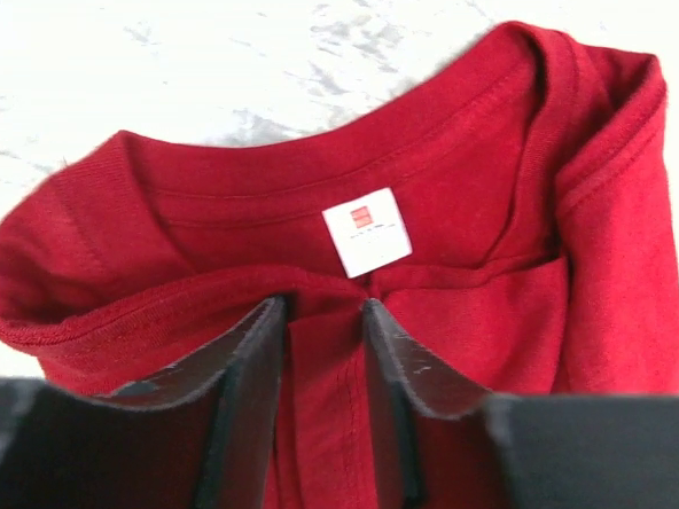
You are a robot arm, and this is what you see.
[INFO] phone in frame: no
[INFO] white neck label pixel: (367, 230)
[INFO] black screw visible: no
